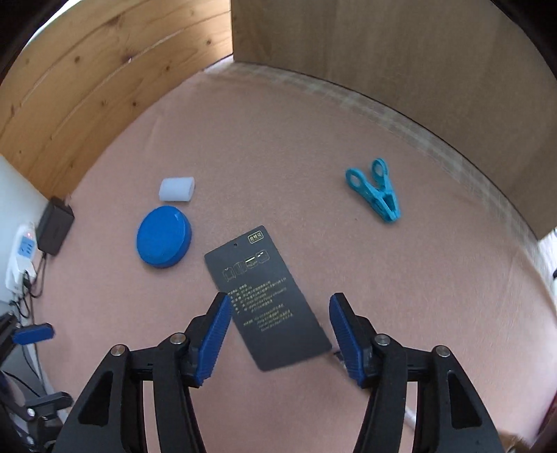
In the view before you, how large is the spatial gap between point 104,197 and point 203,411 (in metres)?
0.24

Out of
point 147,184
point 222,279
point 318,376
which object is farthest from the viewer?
point 147,184

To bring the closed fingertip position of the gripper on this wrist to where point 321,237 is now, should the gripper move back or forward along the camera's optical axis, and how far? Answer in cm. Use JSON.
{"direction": "forward", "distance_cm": 2.1}

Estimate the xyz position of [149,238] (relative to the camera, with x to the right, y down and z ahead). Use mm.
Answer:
(-102, -3, 148)

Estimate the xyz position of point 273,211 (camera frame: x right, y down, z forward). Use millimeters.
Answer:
(-4, -23, 160)

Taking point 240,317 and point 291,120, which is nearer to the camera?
point 240,317

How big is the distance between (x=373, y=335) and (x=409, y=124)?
0.23 meters

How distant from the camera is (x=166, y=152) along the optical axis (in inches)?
7.61

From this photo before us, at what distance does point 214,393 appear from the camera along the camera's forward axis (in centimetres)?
12.0

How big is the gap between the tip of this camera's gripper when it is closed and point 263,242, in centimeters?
4.5

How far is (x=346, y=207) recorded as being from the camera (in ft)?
0.51

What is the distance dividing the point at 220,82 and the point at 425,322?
1.178 feet

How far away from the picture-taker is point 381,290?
0.14 metres

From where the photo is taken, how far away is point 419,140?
0.18 meters

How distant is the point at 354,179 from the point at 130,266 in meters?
0.20

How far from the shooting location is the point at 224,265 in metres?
0.15

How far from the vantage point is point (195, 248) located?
15.6 centimetres

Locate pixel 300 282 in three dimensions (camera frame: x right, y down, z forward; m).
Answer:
(0.014, 0.027, 0.142)

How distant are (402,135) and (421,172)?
5.1 cm

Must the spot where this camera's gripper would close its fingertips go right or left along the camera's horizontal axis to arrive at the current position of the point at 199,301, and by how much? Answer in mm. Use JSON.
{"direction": "left", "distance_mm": 58}

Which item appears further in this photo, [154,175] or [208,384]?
[154,175]

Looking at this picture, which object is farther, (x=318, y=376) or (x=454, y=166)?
(x=454, y=166)

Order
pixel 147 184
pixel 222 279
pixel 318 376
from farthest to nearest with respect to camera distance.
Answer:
pixel 147 184, pixel 222 279, pixel 318 376

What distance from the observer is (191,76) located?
0.832 ft

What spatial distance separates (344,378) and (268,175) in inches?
6.44

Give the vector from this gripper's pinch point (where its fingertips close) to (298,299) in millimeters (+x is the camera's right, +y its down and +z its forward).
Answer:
(12, 1, 9)

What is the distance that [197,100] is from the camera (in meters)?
0.22
